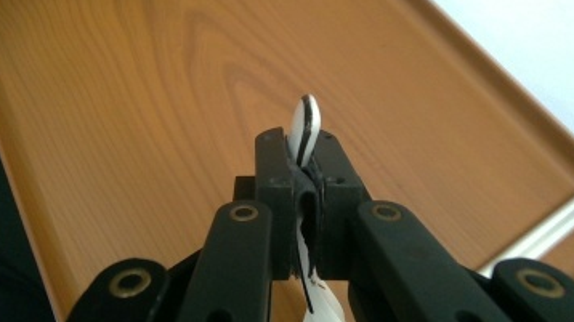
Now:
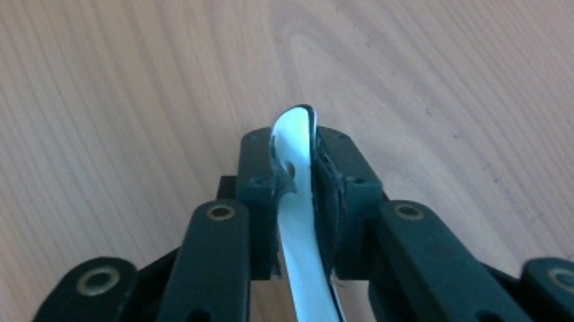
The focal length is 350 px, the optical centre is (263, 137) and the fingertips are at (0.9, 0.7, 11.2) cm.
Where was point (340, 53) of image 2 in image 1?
[264, 89]
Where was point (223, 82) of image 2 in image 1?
[199, 113]
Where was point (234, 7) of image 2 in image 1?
[202, 69]
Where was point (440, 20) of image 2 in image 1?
[319, 66]
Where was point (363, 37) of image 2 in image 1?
[276, 79]
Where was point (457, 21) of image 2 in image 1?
[329, 67]
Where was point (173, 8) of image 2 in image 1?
[168, 73]
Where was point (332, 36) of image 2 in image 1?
[259, 80]
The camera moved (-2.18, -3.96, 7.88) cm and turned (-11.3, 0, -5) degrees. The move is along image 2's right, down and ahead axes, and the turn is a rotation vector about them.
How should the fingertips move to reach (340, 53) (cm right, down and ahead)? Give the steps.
Same point in image 1: (264, 89)
Lens distortion: small
Without the rotation = (264, 89) rotated by (11.3, 0, 5) degrees = (272, 16)
Shift in x = 272 - 340 = -68 px
Pixels from centre = 272 - 263 = 9 px
Depth = (focal length * move right - pixels from centre * move ahead) / shift = (350 * (-2.18) - 9 * 7.88) / (-68) = (-763 - 70.92) / (-68) = -833.92 / (-68) = 12.3 cm
Right of the camera = (x - centre x) * depth / focal length = (340 - 263) * 12.3 / 350 = 2.7 cm
Down from the camera = (y - centre y) * depth / focal length = (53 - 137) * 12.3 / 350 = -3.0 cm
From the fingertips = (right, down, depth) - fingertips = (2.7, -3.0, 12.3) - (0.9, 0.7, 11.2) = (1.8, -3.7, 1.1) cm
Is that point where the fingertips would close? no
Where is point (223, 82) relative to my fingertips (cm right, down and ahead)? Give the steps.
Same point in image 1: (199, 113)
Lens distortion: small
Without the rotation = (199, 113) rotated by (11.3, 0, 5) degrees = (202, 36)
Shift in y = 36 - 82 = -46 px
Pixels from centre = 36 - 137 = -101 px
Depth = (focal length * move down - pixels from centre * move ahead) / shift = (350 * (-3.96) - (-101) * 7.88) / (-46) = (-1386 - (-795.88)) / (-46) = -590.12 / (-46) = 12.8 cm
Right of the camera = (x - centre x) * depth / focal length = (223 - 263) * 12.8 / 350 = -1.5 cm
Down from the camera = (y - centre y) * depth / focal length = (82 - 137) * 12.8 / 350 = -2.0 cm
From the fingertips = (right, down, depth) - fingertips = (-1.5, -2.0, 12.8) - (0.9, 0.7, 11.2) = (-2.4, -2.7, 1.6) cm
Is that point where the fingertips would close? no
